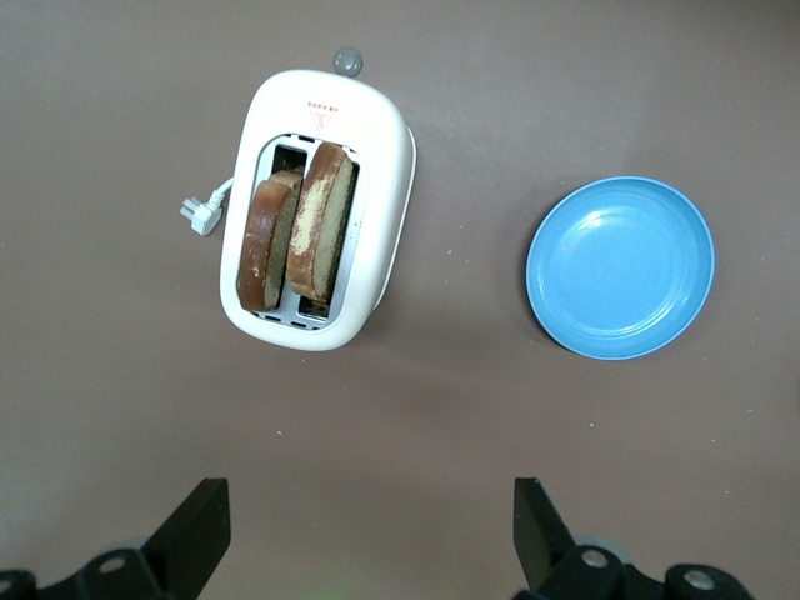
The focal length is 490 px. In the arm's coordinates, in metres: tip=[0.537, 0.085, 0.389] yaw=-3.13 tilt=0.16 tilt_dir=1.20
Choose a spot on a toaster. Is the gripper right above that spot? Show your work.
Toaster: at (381, 163)
Going straight down, the gripper lands at: (416, 276)
Error right in the image ≈ -0.020 m
Error up in the image ≈ 0.118 m
Image right, in the arm's axes = (cos(yaw), sin(yaw)) = (cos(-3.13), sin(-3.13)) = (-1.000, -0.012)
Image up, in the arm's axes = (-sin(yaw), cos(yaw)) = (0.012, -1.000)
Move = error right × image right + error up × image up = -0.020 × (-1.000, -0.012) + 0.118 × (0.012, -1.000) = (0.021, -0.118) m
New position = tip + move = (0.537, 0.085) + (0.021, -0.118) = (0.558, -0.033) m
Distance to move = √(0.021² + (-0.118)²) = 0.120 m
Lined up (within 0.02 m)? 0.120 ≥ 0.02, so no
